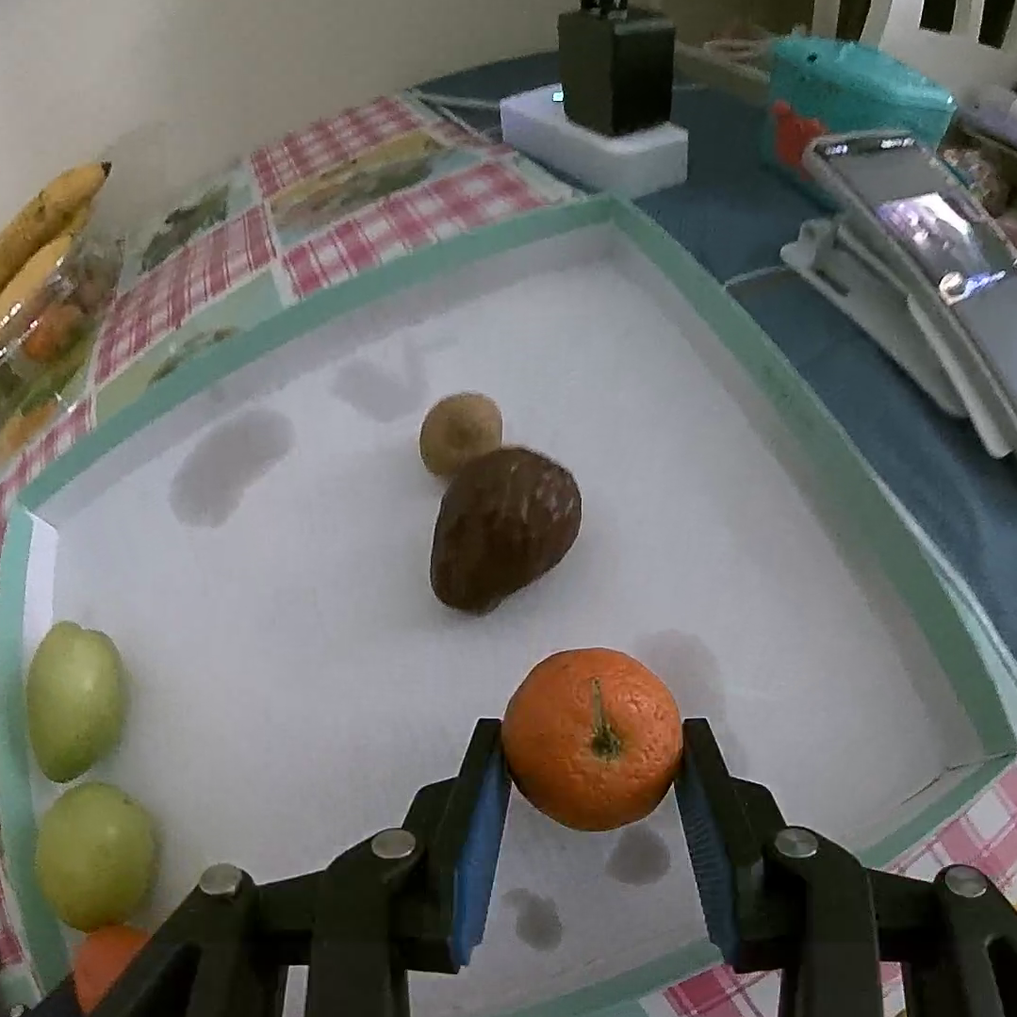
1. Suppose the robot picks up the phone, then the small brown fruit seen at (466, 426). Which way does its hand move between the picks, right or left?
left
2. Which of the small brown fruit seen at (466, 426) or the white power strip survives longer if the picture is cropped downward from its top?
the small brown fruit
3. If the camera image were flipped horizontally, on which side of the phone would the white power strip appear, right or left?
right
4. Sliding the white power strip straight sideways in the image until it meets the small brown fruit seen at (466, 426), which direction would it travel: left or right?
left
